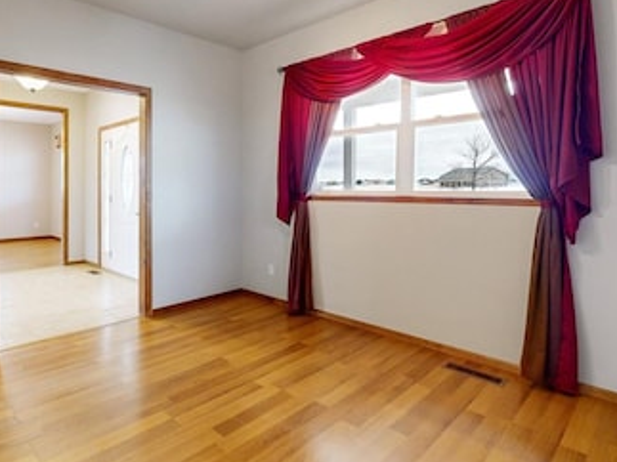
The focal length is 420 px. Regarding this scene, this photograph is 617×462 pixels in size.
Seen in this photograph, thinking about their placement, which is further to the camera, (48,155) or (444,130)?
(48,155)

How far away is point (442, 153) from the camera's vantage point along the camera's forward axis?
330cm

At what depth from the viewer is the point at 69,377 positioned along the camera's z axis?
2.43 m

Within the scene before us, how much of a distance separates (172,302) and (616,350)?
123 inches

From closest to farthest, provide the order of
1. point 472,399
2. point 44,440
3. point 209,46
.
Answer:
point 44,440 < point 472,399 < point 209,46

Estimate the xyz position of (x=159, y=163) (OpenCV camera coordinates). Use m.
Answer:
(-1.43, -0.65, 3.63)

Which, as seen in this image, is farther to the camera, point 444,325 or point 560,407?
point 444,325

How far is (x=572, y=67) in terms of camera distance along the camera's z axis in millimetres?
2637

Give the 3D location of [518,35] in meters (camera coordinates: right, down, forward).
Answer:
(1.19, -1.21, 2.78)

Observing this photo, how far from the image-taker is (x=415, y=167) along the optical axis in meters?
3.41

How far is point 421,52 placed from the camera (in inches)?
122

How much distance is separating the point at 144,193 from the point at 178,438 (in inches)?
87.9

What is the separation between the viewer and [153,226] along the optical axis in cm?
364

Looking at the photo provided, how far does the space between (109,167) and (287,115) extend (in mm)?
2835

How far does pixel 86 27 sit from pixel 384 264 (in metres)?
3.07

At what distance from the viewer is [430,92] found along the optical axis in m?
3.31

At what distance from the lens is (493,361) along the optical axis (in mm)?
3187

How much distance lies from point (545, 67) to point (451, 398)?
6.52ft

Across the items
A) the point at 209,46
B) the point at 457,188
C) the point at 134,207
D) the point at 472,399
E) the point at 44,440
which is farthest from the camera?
the point at 134,207

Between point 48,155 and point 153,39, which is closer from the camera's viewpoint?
point 153,39

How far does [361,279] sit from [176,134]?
2131mm

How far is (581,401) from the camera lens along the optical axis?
284cm

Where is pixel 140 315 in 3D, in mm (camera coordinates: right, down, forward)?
(-1592, 776, 3654)
